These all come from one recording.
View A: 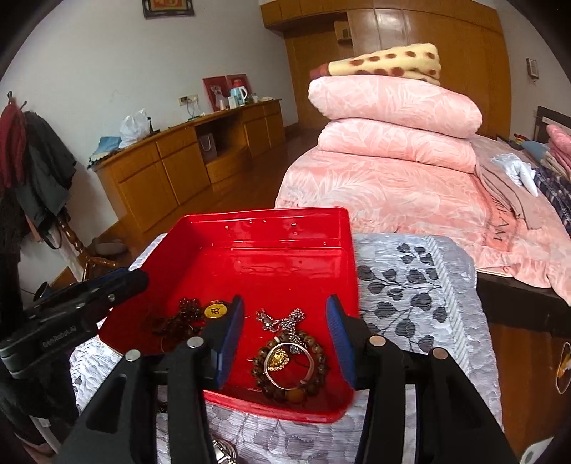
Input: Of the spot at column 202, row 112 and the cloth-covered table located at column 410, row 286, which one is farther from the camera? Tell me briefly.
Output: the spot at column 202, row 112
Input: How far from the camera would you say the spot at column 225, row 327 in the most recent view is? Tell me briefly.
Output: Roughly 0.089 metres from the viewpoint.
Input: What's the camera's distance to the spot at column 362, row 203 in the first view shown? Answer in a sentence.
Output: The camera is 0.614 metres from the spot at column 362, row 203 in the first view shown.
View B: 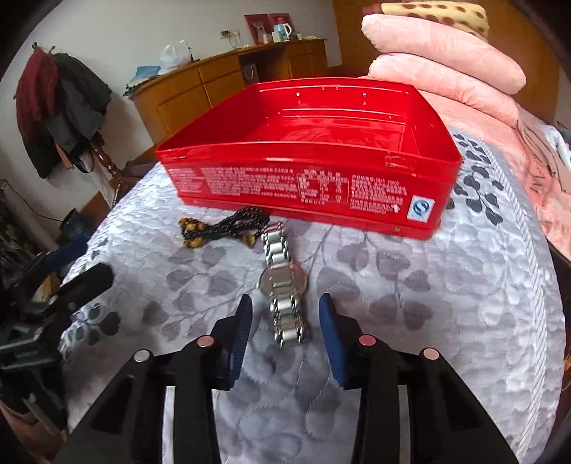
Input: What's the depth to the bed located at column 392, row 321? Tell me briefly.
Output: Close to 0.112 metres.
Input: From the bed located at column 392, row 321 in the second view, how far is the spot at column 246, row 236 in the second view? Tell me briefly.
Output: 0.119 metres or so.
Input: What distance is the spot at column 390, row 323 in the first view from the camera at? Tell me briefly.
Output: Looks like 0.204 metres.
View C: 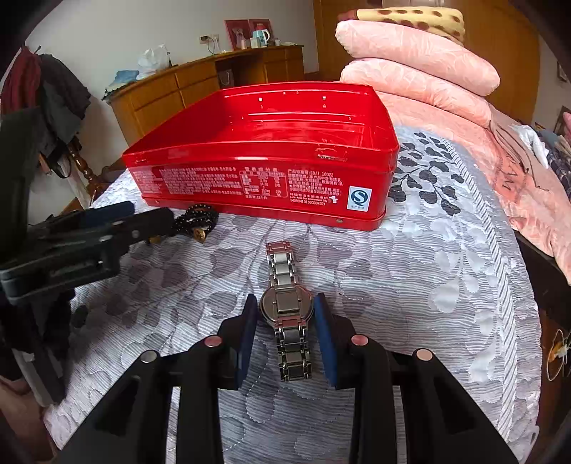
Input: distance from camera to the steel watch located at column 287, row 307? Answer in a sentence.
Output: The camera is 0.113 metres from the steel watch located at column 287, row 307.
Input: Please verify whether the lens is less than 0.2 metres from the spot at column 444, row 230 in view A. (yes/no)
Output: No
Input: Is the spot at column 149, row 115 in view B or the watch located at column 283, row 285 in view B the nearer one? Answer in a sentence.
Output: The watch located at column 283, row 285 in view B is nearer the lens.
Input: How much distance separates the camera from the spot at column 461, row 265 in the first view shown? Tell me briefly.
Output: Depth: 0.236 metres.
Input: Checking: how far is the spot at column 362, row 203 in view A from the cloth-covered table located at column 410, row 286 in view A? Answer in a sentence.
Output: They're about 0.423 metres apart.
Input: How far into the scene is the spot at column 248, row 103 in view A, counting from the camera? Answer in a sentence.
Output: That's 2.041 metres.
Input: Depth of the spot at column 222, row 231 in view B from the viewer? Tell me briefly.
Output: 0.169 metres.
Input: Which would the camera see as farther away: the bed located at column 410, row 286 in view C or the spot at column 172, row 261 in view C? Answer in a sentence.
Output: My answer is the spot at column 172, row 261 in view C.
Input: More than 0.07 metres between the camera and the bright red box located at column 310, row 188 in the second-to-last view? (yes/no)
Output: Yes
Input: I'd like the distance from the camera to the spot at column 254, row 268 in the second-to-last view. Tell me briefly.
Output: 0.154 metres from the camera.
